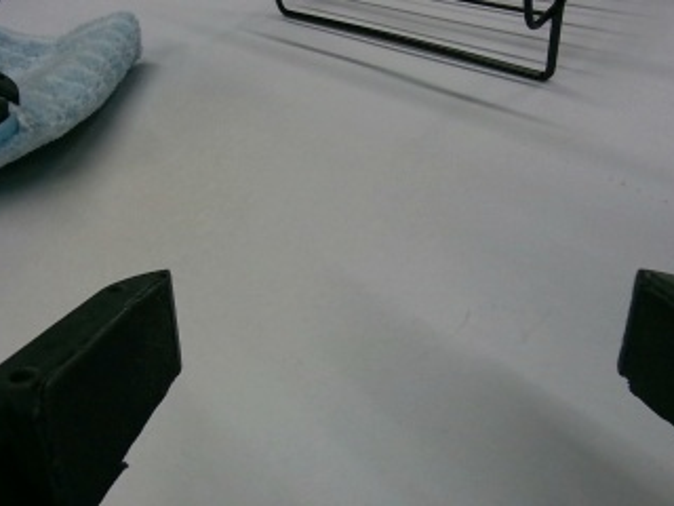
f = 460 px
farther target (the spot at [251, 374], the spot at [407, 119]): The spot at [407, 119].
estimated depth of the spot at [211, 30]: 0.335 meters.
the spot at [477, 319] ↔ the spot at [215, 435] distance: 0.092 meters.
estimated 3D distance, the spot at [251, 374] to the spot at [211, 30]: 0.277 meters.
